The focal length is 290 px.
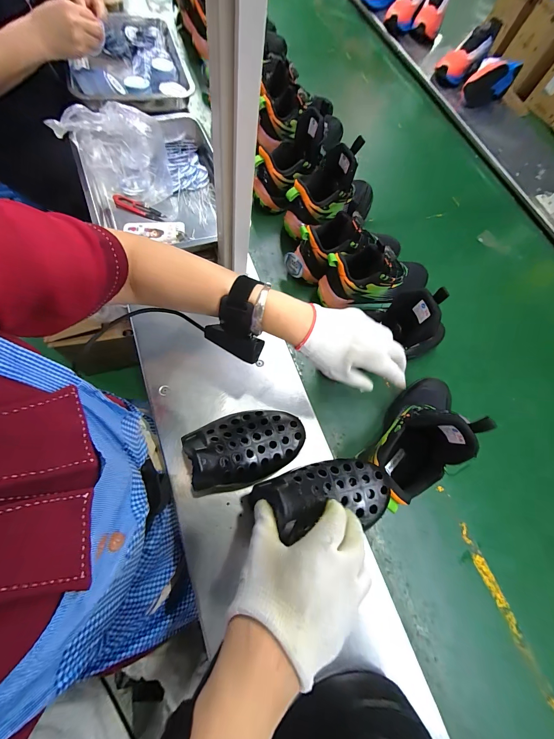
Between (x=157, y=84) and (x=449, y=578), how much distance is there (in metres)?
1.117

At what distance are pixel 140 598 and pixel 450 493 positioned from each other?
48.1cm

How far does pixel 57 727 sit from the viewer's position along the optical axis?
1.385 feet

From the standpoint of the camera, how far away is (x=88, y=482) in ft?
0.738

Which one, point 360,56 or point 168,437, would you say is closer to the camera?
point 168,437

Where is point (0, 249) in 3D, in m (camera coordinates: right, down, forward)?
(-0.194, -0.084, 0.203)

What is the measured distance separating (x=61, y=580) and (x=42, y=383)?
13.0cm

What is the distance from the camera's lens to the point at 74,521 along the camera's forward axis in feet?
0.678

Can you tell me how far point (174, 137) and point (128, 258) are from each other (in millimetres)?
528

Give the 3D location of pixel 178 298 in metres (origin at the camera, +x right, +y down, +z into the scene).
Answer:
(-0.106, -0.076, 0.313)

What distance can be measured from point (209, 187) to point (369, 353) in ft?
1.716

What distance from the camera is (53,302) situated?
26.0 centimetres

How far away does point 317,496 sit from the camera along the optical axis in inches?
11.42

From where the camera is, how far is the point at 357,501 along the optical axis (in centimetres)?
30.7

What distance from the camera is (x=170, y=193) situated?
0.591 meters

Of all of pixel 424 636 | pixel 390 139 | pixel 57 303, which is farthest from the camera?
pixel 390 139

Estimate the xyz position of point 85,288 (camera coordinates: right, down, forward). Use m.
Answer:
(-0.174, -0.073, 0.264)

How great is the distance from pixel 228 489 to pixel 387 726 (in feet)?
0.913

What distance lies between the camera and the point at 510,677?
0.400 m

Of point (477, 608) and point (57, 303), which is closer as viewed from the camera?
point (57, 303)

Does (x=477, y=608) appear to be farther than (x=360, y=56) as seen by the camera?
No

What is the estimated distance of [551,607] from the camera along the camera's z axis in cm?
46.0

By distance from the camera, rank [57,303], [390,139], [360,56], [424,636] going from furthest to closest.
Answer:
[360,56] > [390,139] > [424,636] > [57,303]
